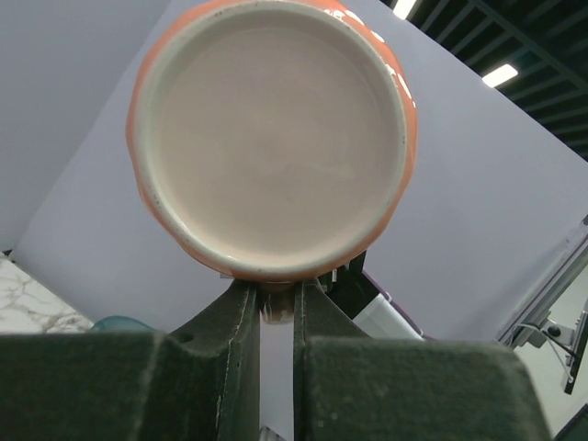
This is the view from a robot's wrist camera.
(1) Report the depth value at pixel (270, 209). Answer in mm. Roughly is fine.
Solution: 101 mm
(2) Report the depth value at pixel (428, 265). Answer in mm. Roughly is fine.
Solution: 789 mm
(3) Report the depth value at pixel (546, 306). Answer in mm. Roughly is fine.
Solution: 767 mm
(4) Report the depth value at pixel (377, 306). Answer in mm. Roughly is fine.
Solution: 389 mm
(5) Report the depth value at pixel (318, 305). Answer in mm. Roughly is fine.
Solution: 96 mm
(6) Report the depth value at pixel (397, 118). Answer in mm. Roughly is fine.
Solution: 96 mm
